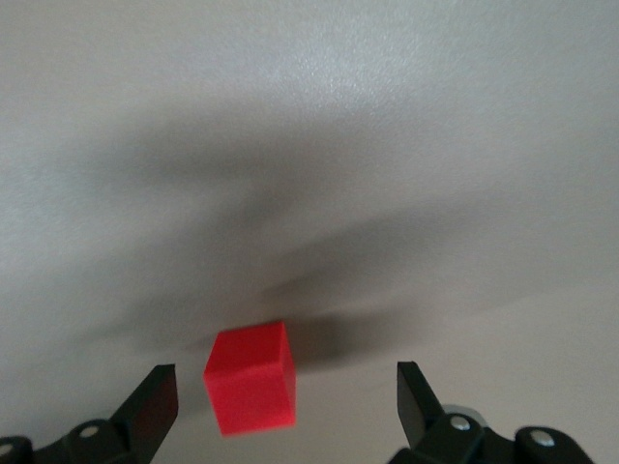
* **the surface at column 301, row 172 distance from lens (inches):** 6.4
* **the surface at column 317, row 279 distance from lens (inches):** 7.1
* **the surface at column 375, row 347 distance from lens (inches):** 7.6
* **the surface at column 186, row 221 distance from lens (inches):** 6.7
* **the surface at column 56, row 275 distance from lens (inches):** 6.9
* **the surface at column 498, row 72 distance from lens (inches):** 6.0
